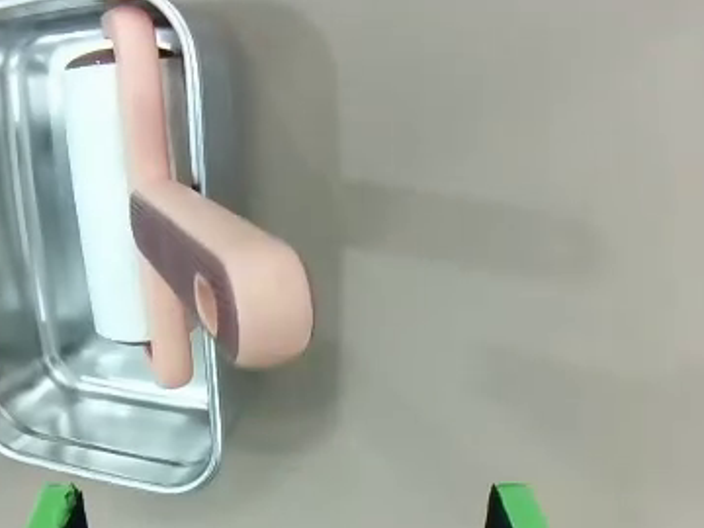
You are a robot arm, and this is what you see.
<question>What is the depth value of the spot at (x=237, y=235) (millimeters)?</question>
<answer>144</answer>
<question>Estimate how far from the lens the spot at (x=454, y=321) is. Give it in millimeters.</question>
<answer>267</answer>
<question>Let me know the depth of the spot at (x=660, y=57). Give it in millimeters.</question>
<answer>221</answer>
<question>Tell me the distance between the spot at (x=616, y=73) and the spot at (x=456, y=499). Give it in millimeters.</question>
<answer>182</answer>
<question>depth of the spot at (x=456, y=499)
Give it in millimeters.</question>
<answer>288</answer>
